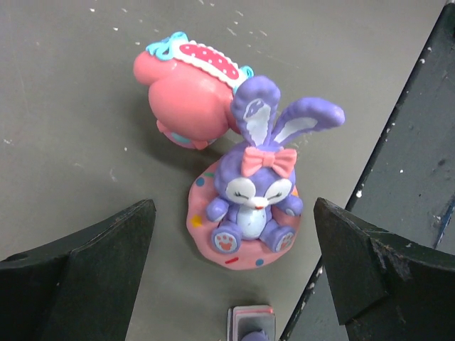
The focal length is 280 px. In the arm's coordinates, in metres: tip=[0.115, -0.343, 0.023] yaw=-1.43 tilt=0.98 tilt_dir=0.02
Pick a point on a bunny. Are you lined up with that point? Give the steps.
Bunny: pixel (254, 174)
Going straight down, the gripper lands at: (232, 206)
Offset right in the image: about 0.003 m
Offset up in the image: about 0.015 m
Image right, in the arm's axes = (cos(yaw), sin(yaw)) = (cos(-1.43), sin(-1.43)) = (0.140, -0.990)
Image up, in the arm's axes = (-sin(yaw), cos(yaw)) = (0.990, 0.140)
Move = offset right * image right + offset up * image up = 0.003 * (0.140, -0.990) + 0.015 * (0.990, 0.140) = (0.015, -0.001) m
New position = tip + move = (0.115, -0.343) + (0.015, -0.001) = (0.130, -0.344) m
Distance to move = sqrt(0.015^2 + (-0.001)^2) = 0.015 m
Lined up (within 0.02 m)? 0.015 < 0.02, so yes
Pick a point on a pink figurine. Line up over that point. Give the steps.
Pink figurine: pixel (192, 81)
Going straight down, the gripper lands at: (232, 206)
Offset right in the image: about -0.023 m
Offset up in the image: about 0.050 m
Image right, in the arm's axes = (cos(yaw), sin(yaw)) = (cos(-1.43), sin(-1.43)) = (0.140, -0.990)
Image up, in the arm's axes = (-sin(yaw), cos(yaw)) = (0.990, 0.140)
Move = offset right * image right + offset up * image up = -0.023 * (0.140, -0.990) + 0.050 * (0.990, 0.140) = (0.046, 0.030) m
New position = tip + move = (0.115, -0.343) + (0.046, 0.030) = (0.161, -0.313) m
Distance to move = sqrt(0.046^2 + 0.030^2) = 0.055 m
Already lined up (within 0.02 m)? 0.055 >= 0.02, so no
